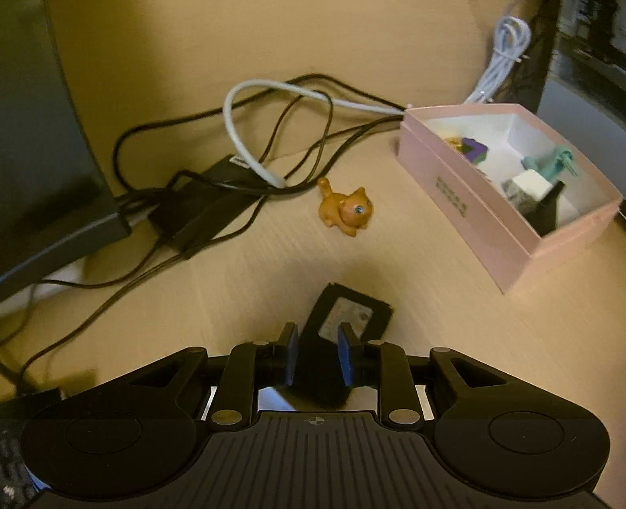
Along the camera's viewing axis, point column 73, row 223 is 13.1 cm out.
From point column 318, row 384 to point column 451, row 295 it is 12.2 cm.
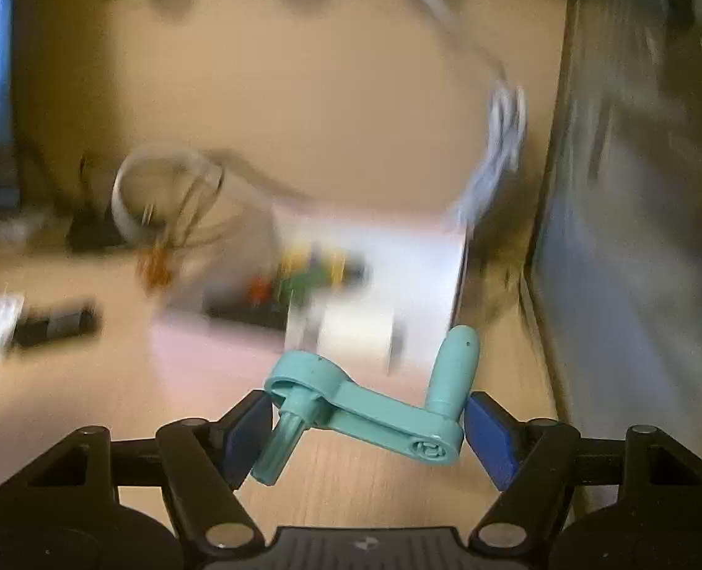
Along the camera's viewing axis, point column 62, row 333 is 35.0 cm out.
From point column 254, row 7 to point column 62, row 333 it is 35.4 cm.
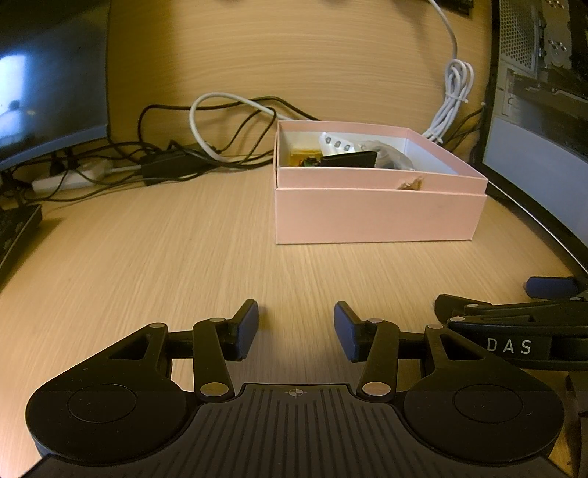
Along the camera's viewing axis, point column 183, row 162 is 34.5 cm out.
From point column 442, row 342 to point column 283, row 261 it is 14.7 cm.
